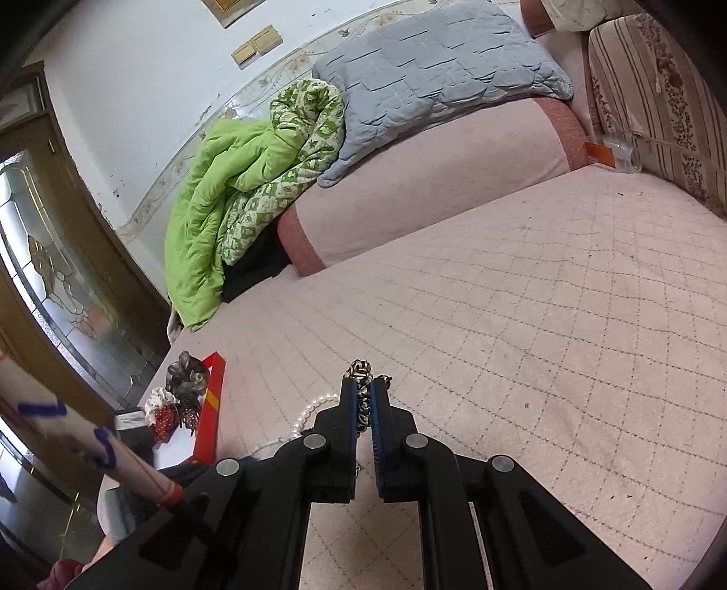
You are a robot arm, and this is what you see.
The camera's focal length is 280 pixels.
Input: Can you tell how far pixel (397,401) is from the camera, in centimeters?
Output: 25.8 centimeters.
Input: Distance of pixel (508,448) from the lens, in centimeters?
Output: 16.6 centimeters.
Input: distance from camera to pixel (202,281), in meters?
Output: 0.734 meters.
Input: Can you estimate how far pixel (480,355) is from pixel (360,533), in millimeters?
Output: 189 millimeters.
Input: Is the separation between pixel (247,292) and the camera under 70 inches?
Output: Yes.
